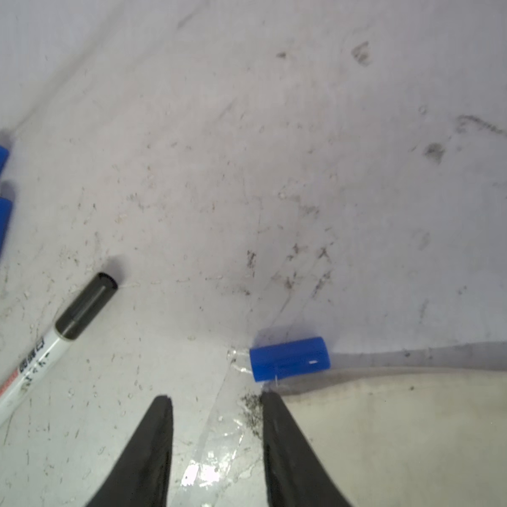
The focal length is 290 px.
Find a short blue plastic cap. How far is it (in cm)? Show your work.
Position in the image: (290, 357)
Endpoints: (251, 366), (328, 353)
Span in the image = √((328 - 251)² + (366 - 353)²) = 78 px
Physical span ≈ 3.5 cm
Depth = focal length · physical span / span in the image = 290 · 3.5 / 78 = 13.0 cm
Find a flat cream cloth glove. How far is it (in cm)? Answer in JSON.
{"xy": [428, 430], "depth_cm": 11.9}
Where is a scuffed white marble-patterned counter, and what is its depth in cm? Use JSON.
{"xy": [295, 175], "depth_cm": 13.9}
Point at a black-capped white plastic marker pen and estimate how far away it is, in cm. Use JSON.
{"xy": [23, 377], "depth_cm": 14.7}
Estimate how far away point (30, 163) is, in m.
0.17
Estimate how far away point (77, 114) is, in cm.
16.2
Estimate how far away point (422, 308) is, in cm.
12.8
